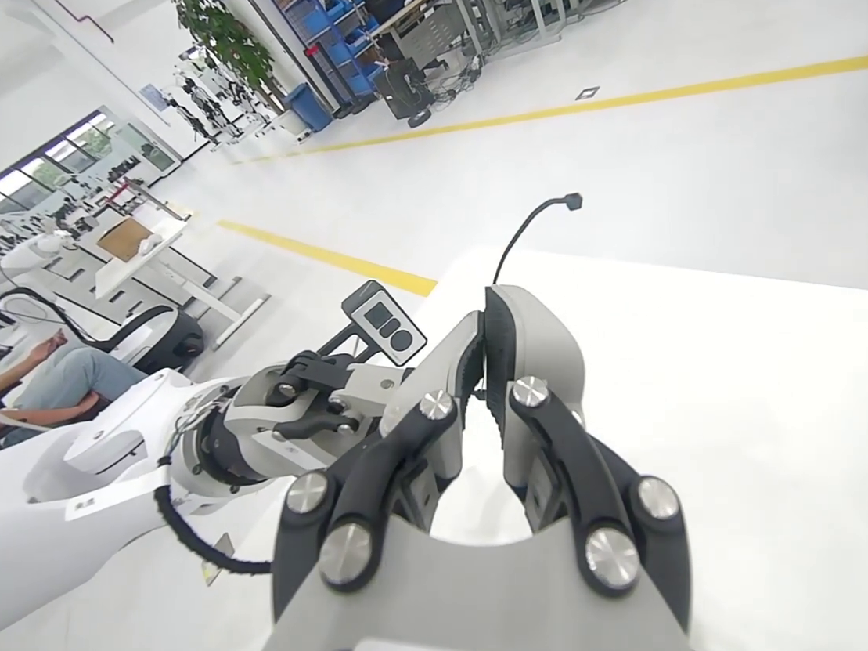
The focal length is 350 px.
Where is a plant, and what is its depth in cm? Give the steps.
Location: (217, 31)
Endpoints: (218, 59), (248, 29)
Apparent size = sqrt((248 - 218)**2 + (59 - 29)**2) = 42 px
Physical size ~ 50.6 cm
Distance from the camera = focal length * physical size / apparent size = 350 * 50.6 / 42 = 421.7 cm
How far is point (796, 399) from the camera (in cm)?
27.3
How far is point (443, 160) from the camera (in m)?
2.57
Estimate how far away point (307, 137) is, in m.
4.85
